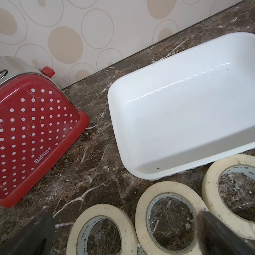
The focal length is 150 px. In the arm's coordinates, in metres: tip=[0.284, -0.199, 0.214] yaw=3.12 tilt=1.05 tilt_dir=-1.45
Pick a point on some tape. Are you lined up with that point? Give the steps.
Tape: at (210, 190)
Spot straight below the gripper: (151, 229)
Gap right in the image ~ 0.100 m
Gap up in the image ~ 0.049 m
Image right, in the arm's axes = (cos(yaw), sin(yaw)) = (cos(3.12), sin(3.12)) = (-1.000, 0.022)
Image up, in the arm's axes = (-sin(yaw), cos(yaw)) = (-0.022, -1.000)
Move = gap right * image right + gap up * image up = 0.100 * (-1.000, 0.022) + 0.049 * (-0.022, -1.000) = (-0.101, -0.047) m
Target = tip + move = (0.284, -0.199) + (-0.101, -0.047) = (0.183, -0.246) m
Distance to move = sqrt((-0.101)**2 + (-0.047)**2) = 0.111 m
Lined up (within 0.02 m)? 0.111 >= 0.02, so no
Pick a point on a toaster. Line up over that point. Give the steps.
Toaster: at (5, 149)
Spot straight below the gripper: (151, 229)
Gap right in the image ~ -0.250 m
Gap up in the image ~ 0.120 m
Image right, in the arm's axes = (cos(yaw), sin(yaw)) = (cos(3.12), sin(3.12)) = (-1.000, 0.022)
Image up, in the arm's axes = (-sin(yaw), cos(yaw)) = (-0.022, -1.000)
Move = gap right * image right + gap up * image up = -0.250 * (-1.000, 0.022) + 0.120 * (-0.022, -1.000) = (0.247, -0.126) m
Target = tip + move = (0.284, -0.199) + (0.247, -0.126) = (0.531, -0.325) m
Distance to move = sqrt(0.247**2 + (-0.126)**2) = 0.277 m
Lined up before the move (within 0.02 m)? 0.277 >= 0.02, so no
